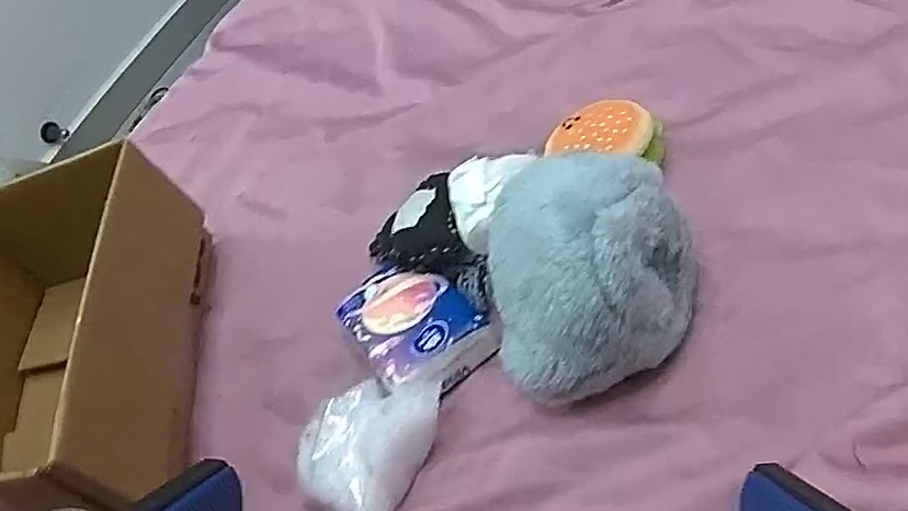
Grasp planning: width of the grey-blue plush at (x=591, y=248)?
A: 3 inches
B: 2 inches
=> A
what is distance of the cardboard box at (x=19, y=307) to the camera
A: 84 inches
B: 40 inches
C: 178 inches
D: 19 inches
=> D
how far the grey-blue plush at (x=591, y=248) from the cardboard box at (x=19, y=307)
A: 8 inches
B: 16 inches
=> B
